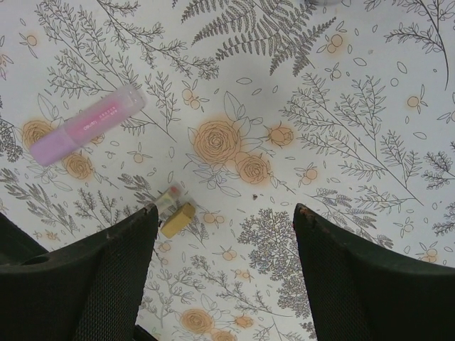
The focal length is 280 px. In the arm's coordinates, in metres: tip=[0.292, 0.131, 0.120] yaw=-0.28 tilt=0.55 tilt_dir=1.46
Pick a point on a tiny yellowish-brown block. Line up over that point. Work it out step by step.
Tiny yellowish-brown block: pixel (183, 216)
Spot straight below the gripper: (239, 156)
Error right in the picture ≈ -0.048 m
Error up in the picture ≈ -0.053 m
Picture right, in the arm's axes = (cos(yaw), sin(yaw)) = (cos(-0.28), sin(-0.28)) = (0.961, -0.276)
Picture up, in the arm's axes = (-sin(yaw), cos(yaw)) = (0.276, 0.961)
Move = error right · picture right + error up · picture up = -0.048 · (0.961, -0.276) + (-0.053) · (0.276, 0.961) = (-0.061, -0.038) m
New position = tip + move = (0.292, 0.131) + (-0.061, -0.038) = (0.231, 0.093) m
Length of the move = √((-0.061)² + (-0.038)²) = 0.072 m
Already lined up (within 0.02 m)? 0.072 ≥ 0.02, so no
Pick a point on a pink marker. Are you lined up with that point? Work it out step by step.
Pink marker: pixel (125, 102)
Spot straight below the gripper: (239, 156)
Error right in the picture ≈ -0.095 m
Error up in the picture ≈ 0.047 m
Picture right, in the arm's axes = (cos(yaw), sin(yaw)) = (cos(-0.28), sin(-0.28)) = (0.961, -0.276)
Picture up, in the arm's axes = (-sin(yaw), cos(yaw)) = (0.276, 0.961)
Move = error right · picture right + error up · picture up = -0.095 · (0.961, -0.276) + 0.047 · (0.276, 0.961) = (-0.078, 0.071) m
New position = tip + move = (0.292, 0.131) + (-0.078, 0.071) = (0.214, 0.202) m
Length of the move = √((-0.078)² + 0.071²) = 0.105 m
Lined up (within 0.02 m)? 0.105 ≥ 0.02, so no
